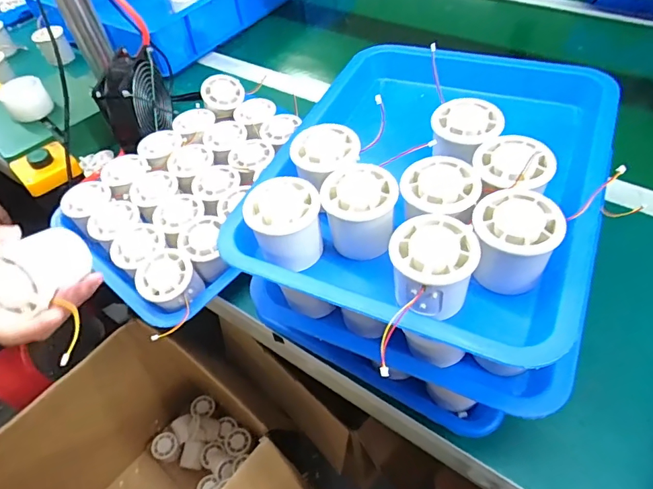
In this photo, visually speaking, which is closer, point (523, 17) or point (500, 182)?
point (500, 182)

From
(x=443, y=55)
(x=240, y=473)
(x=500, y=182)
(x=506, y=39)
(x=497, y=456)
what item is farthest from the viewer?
(x=506, y=39)

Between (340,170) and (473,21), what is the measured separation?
1.051 m

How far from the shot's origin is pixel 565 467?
1.257ft

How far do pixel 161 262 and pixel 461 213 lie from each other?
11.96 inches

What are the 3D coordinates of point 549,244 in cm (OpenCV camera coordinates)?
(14.2, 0.0, 29.3)

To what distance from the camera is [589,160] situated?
366 millimetres

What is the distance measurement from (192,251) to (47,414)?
1.970 feet

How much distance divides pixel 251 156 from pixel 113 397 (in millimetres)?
668

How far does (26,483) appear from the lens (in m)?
0.861

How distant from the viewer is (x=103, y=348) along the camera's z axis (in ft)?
2.902

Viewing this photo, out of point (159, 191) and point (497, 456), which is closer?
point (497, 456)

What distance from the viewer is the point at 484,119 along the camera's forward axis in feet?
1.235

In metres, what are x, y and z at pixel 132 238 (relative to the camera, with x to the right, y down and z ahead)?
(-0.211, -0.007, 0.496)

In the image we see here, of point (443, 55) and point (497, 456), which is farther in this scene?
point (443, 55)

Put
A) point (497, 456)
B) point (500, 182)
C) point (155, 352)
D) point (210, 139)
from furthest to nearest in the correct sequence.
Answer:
1. point (155, 352)
2. point (210, 139)
3. point (497, 456)
4. point (500, 182)

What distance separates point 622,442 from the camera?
0.391 metres

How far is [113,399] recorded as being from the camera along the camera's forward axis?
0.947 metres

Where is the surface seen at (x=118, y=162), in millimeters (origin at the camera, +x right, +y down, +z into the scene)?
(-262, -104, 576)

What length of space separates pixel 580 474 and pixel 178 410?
96.3 centimetres

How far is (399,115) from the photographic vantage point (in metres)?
0.519

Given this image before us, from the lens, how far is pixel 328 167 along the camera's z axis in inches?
14.18

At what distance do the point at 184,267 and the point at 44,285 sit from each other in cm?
14.5
